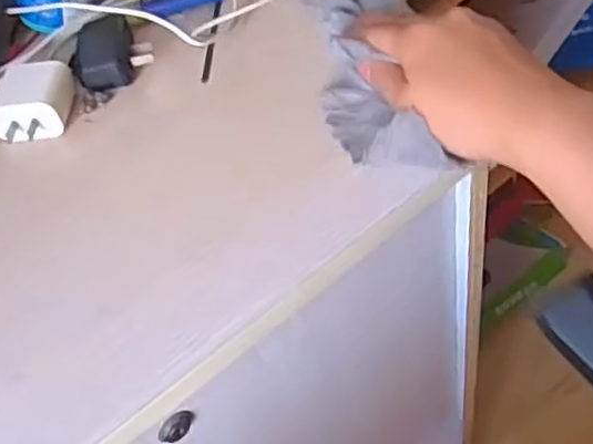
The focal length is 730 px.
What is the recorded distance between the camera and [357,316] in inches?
18.88

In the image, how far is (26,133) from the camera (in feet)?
1.483

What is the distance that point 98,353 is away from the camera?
0.359m

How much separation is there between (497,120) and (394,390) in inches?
13.49

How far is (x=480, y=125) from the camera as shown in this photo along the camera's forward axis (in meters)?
0.354

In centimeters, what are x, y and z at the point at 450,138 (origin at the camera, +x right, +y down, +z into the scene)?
(8.0, -4.3, 37.0)

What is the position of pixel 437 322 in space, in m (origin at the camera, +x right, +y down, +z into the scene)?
(0.118, 0.083, 0.600)

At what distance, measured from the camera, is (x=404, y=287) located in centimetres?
51.3

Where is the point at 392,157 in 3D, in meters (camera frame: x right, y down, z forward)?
(0.053, -0.035, 0.388)

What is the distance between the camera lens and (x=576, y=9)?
917 millimetres

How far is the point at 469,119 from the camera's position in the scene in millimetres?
358

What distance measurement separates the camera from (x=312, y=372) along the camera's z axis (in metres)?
0.484

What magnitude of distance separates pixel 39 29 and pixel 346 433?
39.2 cm

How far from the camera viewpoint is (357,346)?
513mm
